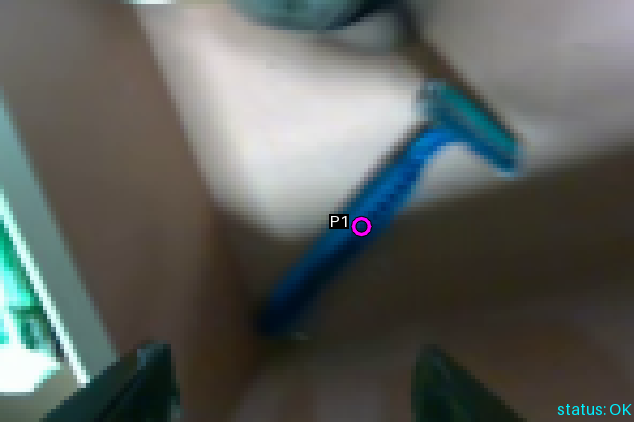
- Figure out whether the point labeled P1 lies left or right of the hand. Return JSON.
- {"answer": "right"}
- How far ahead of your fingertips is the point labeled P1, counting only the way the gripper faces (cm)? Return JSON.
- {"answer_cm": 8.9}
